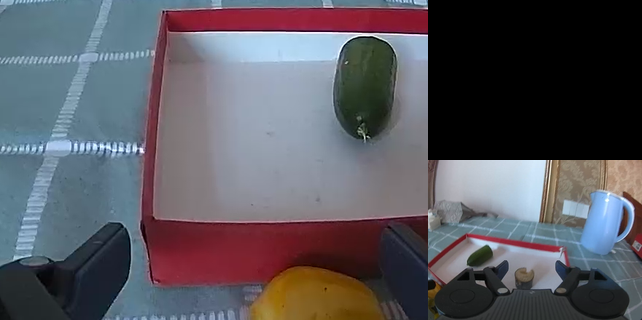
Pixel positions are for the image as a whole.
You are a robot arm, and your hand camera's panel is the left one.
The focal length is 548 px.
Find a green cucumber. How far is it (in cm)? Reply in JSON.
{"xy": [366, 85], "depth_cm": 26.7}
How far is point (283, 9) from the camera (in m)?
0.341
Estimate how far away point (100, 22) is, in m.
0.393
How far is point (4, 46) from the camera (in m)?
0.355
